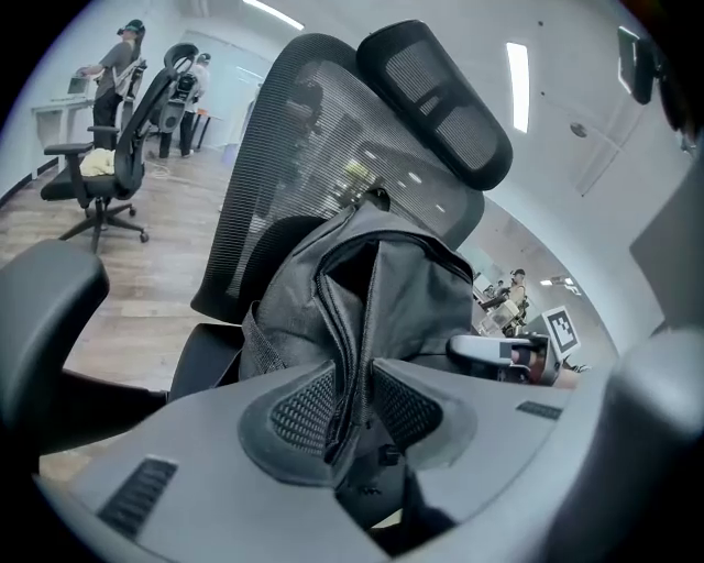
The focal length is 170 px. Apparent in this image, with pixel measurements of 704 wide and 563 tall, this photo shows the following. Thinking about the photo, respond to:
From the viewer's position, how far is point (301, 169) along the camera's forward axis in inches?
8.13

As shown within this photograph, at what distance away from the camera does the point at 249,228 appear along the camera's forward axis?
0.702 ft

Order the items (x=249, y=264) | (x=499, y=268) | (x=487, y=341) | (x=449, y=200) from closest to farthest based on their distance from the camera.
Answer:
1. (x=487, y=341)
2. (x=249, y=264)
3. (x=449, y=200)
4. (x=499, y=268)

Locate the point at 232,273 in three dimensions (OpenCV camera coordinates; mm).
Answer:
(-195, -11, 233)

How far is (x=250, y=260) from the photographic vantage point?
238mm

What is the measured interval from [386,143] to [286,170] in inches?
6.63

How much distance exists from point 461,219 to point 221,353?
62.2 cm

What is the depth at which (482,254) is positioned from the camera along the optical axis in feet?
11.754

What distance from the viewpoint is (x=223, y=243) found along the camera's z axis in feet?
0.659

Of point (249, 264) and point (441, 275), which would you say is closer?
point (441, 275)

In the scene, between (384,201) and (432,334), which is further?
(384,201)

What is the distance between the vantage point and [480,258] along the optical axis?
143.12 inches

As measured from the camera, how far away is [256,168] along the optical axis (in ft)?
0.591

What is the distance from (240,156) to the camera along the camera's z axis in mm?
161

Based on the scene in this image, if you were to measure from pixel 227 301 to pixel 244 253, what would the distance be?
11.1 cm

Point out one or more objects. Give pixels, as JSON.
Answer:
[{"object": "bag", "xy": [408, 296]}]

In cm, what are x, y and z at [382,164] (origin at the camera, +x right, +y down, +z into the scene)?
(4.8, -19.5, 24.4)

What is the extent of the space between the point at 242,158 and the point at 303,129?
9.1 cm
